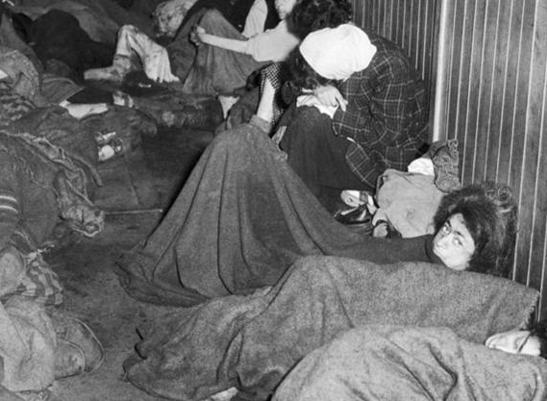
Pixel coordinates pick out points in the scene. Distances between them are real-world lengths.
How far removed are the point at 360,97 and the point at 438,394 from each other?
2.32 meters

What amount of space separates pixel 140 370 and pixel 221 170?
3.34 ft

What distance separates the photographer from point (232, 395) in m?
3.80

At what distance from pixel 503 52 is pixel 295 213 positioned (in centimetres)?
104

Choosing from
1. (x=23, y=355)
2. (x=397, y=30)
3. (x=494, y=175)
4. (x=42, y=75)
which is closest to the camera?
(x=23, y=355)

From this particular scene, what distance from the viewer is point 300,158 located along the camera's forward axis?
5054 mm

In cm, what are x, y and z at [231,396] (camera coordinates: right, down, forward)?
(-15, 68, 380)

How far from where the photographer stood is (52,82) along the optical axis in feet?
23.1

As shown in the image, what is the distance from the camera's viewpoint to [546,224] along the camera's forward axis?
3853 mm

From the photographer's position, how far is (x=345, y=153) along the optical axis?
5040 mm

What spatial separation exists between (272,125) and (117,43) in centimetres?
307

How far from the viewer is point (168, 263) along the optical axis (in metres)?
4.59

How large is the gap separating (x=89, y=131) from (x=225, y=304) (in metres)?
2.40

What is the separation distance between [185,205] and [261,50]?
2.84 metres

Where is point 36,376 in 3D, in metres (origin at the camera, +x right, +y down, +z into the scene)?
(-0.81, 0.60, 3.67)

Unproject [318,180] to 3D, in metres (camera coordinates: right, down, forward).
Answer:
(0.21, -0.09, 5.08)

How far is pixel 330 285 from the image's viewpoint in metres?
3.74

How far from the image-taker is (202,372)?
382 cm

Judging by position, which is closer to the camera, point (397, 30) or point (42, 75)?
point (397, 30)

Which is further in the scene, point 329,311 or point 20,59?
point 20,59

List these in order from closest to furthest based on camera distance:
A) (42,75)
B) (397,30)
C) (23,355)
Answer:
(23,355) → (397,30) → (42,75)

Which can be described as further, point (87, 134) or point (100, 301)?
point (87, 134)

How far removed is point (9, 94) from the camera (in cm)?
619
